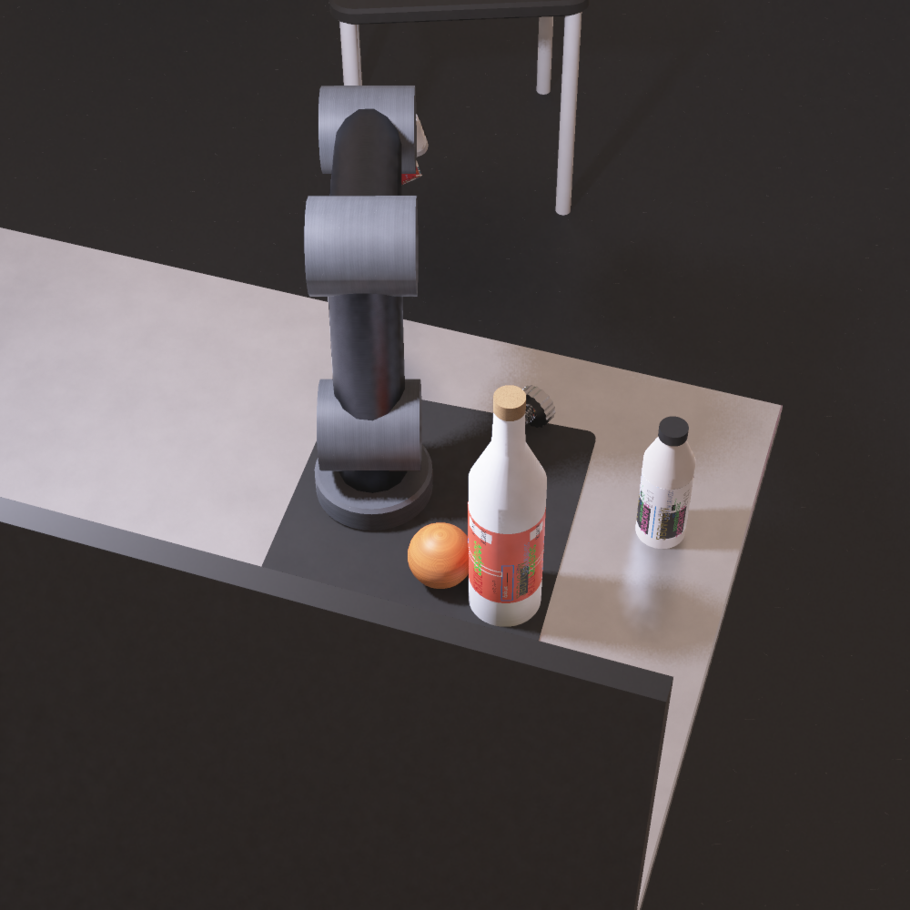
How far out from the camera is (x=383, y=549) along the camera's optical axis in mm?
1795

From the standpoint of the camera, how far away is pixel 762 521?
261.9cm

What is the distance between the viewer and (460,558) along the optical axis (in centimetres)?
171.6

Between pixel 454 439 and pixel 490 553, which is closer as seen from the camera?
pixel 490 553

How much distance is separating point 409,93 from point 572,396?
0.394 m

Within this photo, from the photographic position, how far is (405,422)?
68.08 inches

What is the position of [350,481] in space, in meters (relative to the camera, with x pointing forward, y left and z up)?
(1.802, 0.112, -0.029)

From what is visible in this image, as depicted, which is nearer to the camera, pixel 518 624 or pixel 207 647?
pixel 207 647

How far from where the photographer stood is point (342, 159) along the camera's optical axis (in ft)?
5.780

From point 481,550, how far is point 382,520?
18.4cm

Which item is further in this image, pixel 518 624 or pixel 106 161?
pixel 106 161

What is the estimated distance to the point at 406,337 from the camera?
6.624 ft

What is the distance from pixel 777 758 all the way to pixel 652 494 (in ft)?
2.448

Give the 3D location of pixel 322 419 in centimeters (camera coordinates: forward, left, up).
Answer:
(173.0, 13.7, 3.7)

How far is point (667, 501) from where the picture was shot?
1.738 metres

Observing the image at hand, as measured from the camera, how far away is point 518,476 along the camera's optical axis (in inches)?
61.97

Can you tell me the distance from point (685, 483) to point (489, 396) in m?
0.317
